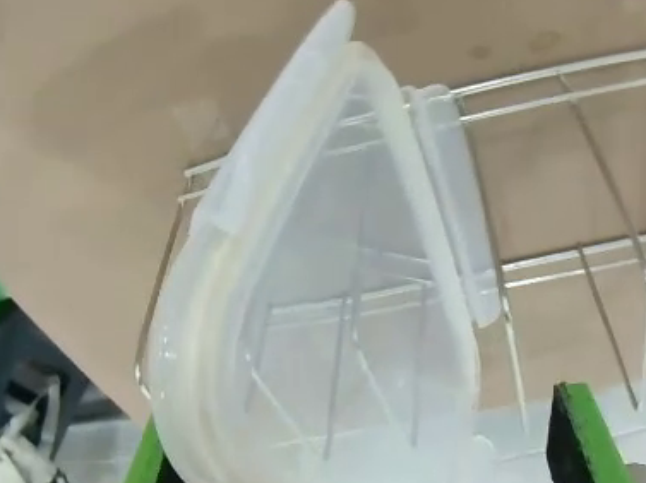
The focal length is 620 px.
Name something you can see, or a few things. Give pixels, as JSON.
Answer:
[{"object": "clear lid", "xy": [338, 348]}]

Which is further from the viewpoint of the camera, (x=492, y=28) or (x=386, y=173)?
(x=386, y=173)

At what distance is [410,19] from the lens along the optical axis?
0.655 ft

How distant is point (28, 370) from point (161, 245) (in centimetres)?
191.8

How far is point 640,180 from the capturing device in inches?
8.89

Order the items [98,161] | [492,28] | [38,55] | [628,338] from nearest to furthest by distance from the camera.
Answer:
[492,28], [38,55], [98,161], [628,338]

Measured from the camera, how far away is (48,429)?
5.550ft

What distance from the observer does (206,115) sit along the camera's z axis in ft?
0.762

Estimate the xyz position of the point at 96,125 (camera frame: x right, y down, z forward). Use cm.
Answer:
(-9.2, -4.7, 24.0)

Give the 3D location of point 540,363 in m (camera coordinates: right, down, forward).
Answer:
(0.111, 0.063, 0.301)

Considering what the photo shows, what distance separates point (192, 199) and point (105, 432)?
2043 mm

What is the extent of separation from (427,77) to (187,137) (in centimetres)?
9.5

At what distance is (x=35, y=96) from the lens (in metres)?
0.233

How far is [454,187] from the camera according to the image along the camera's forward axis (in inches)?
9.38

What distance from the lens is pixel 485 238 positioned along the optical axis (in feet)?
0.832

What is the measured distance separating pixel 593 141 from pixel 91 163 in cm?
20.3

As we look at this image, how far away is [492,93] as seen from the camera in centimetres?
21.3

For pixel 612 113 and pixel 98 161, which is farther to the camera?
pixel 98 161
